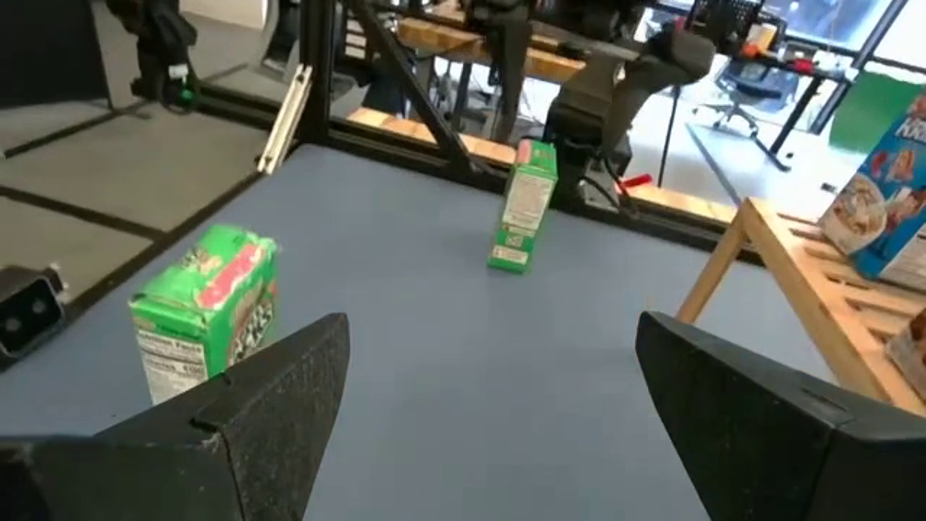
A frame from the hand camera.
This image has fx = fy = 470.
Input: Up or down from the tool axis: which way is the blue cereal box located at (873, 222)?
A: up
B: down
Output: B: down
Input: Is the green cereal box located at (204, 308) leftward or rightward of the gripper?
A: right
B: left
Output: B: left
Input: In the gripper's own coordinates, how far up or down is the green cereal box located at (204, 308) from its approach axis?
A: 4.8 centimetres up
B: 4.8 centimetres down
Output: B: 4.8 centimetres down
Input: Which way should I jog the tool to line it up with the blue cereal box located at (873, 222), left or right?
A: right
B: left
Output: A: right
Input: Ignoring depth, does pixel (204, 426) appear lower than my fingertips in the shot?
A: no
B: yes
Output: B: yes
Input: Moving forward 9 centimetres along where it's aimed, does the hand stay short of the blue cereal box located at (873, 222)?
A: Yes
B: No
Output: A: Yes
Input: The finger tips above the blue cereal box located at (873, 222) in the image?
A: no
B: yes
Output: A: no
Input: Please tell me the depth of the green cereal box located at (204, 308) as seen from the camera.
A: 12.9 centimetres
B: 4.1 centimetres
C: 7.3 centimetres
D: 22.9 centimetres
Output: D: 22.9 centimetres
